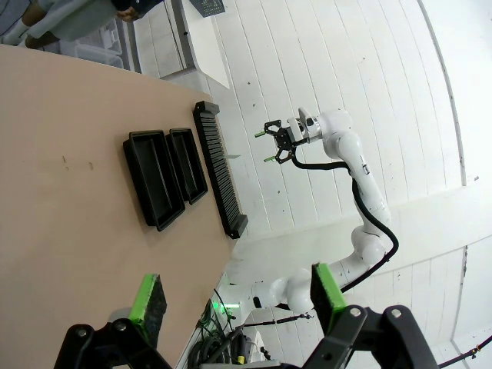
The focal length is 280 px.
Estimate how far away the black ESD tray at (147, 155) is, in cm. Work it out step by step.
Real span ≈ 18.9 cm
Opposite edges: (141, 132), (168, 225)
Span in the image = √((168 − 141)² + (225 − 132)²) = 97 px
Depth = focal length × real span ÷ span in the image = 280 × 18.9 ÷ 97 = 54.6 cm
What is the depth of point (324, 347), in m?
0.076
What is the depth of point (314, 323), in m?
2.310
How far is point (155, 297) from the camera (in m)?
0.121
